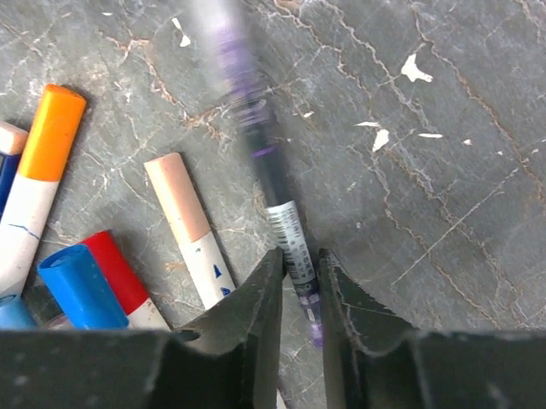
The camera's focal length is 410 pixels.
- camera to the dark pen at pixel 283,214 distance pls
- About 0.141 meters
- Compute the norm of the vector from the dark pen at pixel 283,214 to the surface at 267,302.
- About 0.050 meters
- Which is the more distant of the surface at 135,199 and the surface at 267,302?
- The surface at 135,199
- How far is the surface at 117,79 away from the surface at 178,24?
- About 0.027 meters
